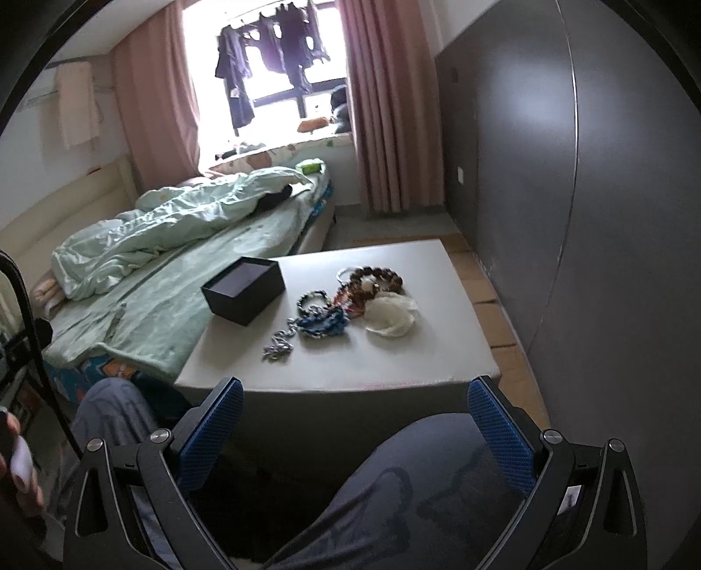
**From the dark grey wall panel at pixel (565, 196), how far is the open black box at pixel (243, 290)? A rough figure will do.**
Approximately 29 inches.

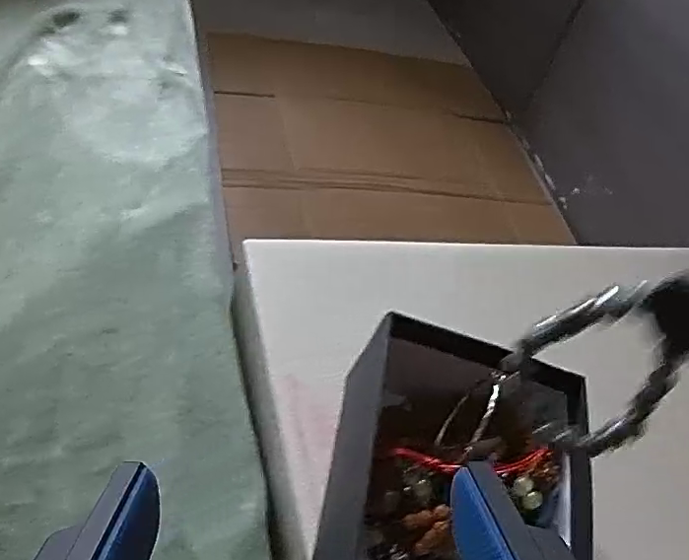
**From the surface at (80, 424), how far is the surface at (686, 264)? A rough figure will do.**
Approximately 18 inches.

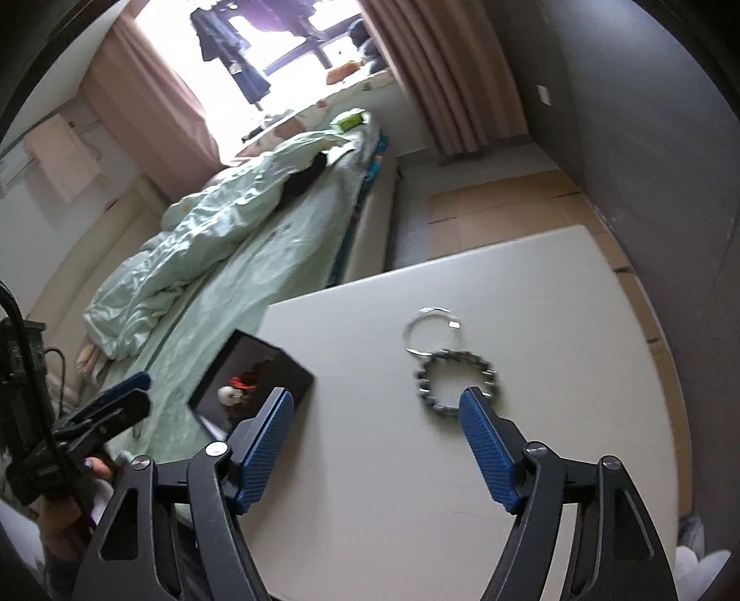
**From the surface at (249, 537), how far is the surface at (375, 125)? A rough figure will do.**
Approximately 61 inches.

